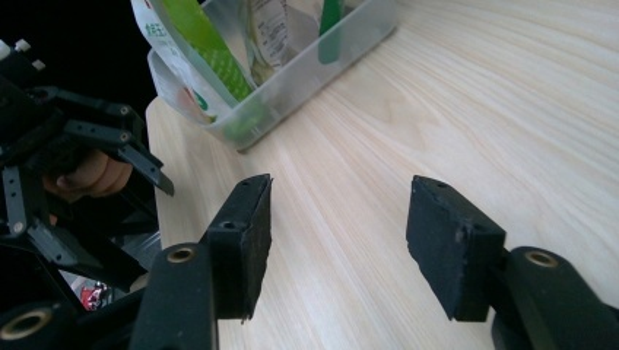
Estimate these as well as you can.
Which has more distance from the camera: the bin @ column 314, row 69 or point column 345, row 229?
the bin @ column 314, row 69

